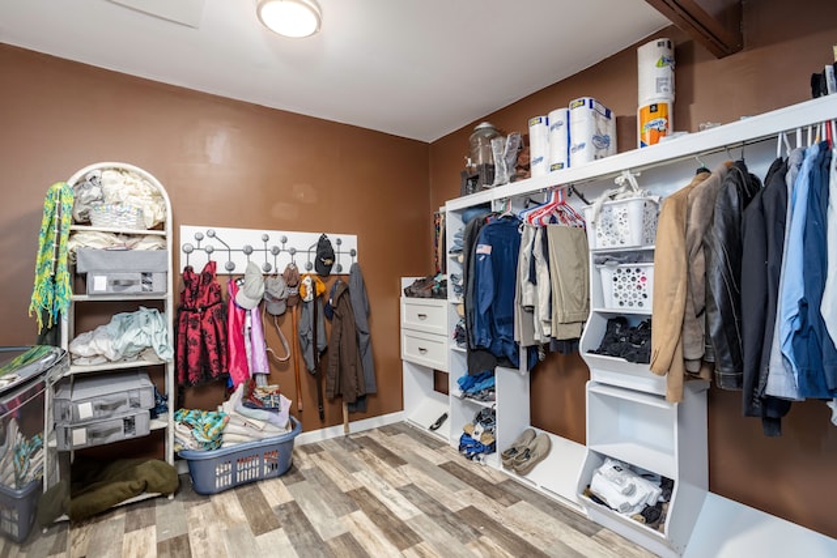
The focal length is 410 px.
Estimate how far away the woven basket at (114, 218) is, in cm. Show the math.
Edges: (89, 217), (145, 218)
Physical size across the view ~ 30.5 cm
Apparent size = sqrt((145 - 89)**2 + (218 - 217)**2) = 56 px
Distance = focal length * physical size / apparent size = 410 * 30.5 / 56 = 223.3 cm
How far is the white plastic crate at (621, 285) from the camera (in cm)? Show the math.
Edges: (601, 288), (652, 288)
Physical size across the view ~ 24.6 cm
Apparent size = 652 - 601 = 51 px
Distance = focal length * physical size / apparent size = 410 * 24.6 / 51 = 197.8 cm
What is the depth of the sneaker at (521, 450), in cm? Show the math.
Edges: (503, 465), (536, 432)
Physical size across the view ~ 30.0 cm
Apparent size = sqrt((536 - 503)**2 + (465 - 432)**2) = 47 px
Distance = focal length * physical size / apparent size = 410 * 30.0 / 47 = 261.7 cm
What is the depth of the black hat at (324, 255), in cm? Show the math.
Edges: (326, 234), (321, 277)
Physical size across the view ~ 32.9 cm
Apparent size = sqrt((326 - 321)**2 + (277 - 234)**2) = 43 px
Distance = focal length * physical size / apparent size = 410 * 32.9 / 43 = 313.7 cm
